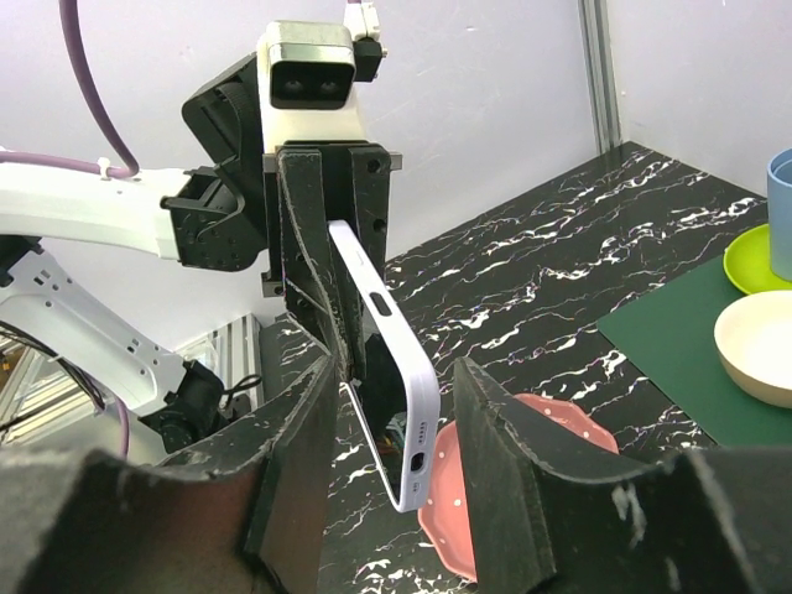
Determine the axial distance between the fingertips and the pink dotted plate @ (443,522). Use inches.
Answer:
about 2.1 inches
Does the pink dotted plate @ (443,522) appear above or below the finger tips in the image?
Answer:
below
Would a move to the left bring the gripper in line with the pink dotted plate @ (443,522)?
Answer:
no
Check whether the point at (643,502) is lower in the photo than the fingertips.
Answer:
yes
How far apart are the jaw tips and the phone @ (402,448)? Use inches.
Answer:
about 1.9 inches
